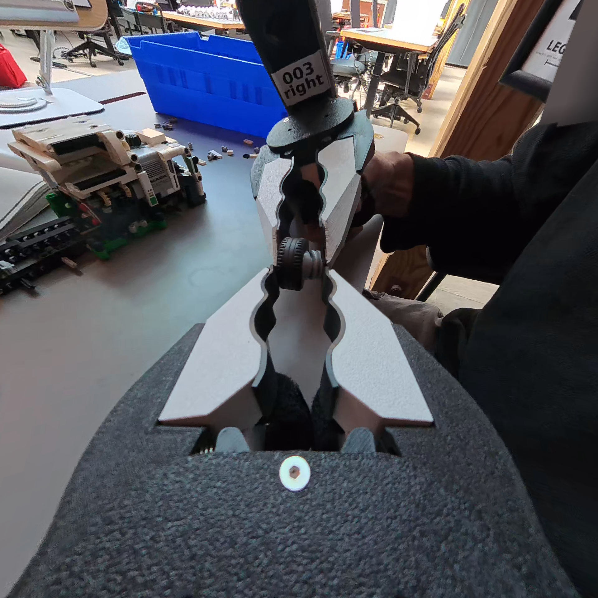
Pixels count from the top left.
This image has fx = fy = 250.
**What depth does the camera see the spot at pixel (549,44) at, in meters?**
Depth: 0.413 m.

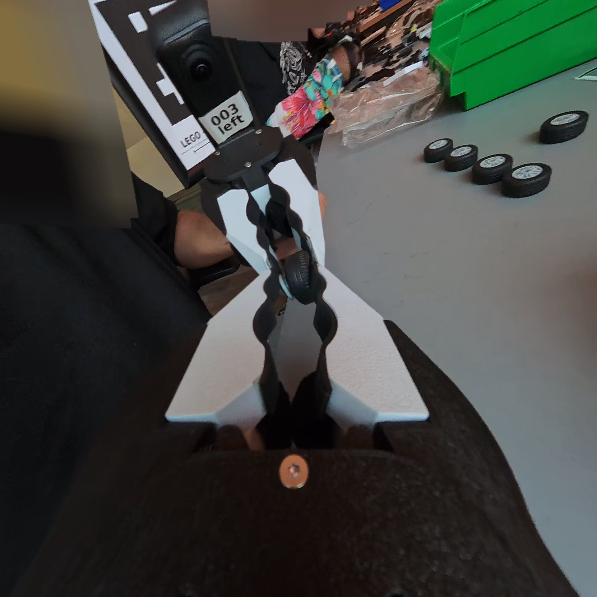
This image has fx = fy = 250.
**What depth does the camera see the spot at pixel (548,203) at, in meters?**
Depth: 0.194 m.

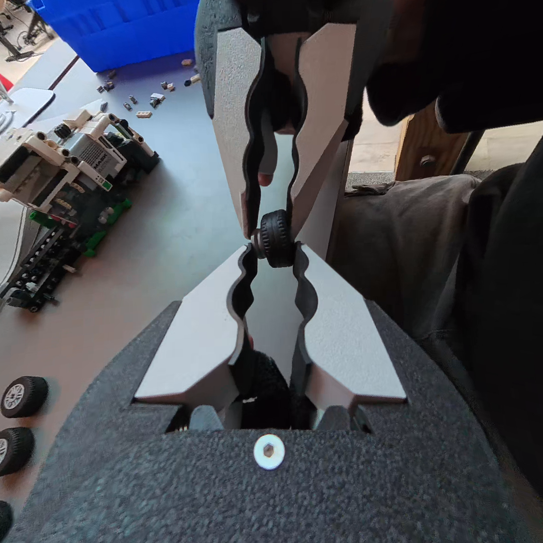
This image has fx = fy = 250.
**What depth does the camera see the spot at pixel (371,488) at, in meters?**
Depth: 0.044 m.

